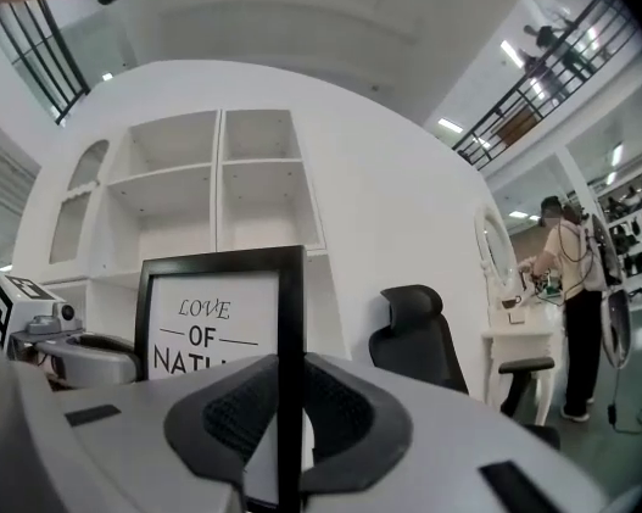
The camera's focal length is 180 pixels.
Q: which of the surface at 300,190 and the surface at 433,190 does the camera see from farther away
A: the surface at 433,190
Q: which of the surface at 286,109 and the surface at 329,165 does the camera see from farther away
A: the surface at 329,165
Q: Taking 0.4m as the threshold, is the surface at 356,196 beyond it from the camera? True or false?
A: true
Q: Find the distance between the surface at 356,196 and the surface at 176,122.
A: about 0.848m
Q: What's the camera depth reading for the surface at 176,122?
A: about 0.500m
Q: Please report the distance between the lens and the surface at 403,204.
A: about 0.972m
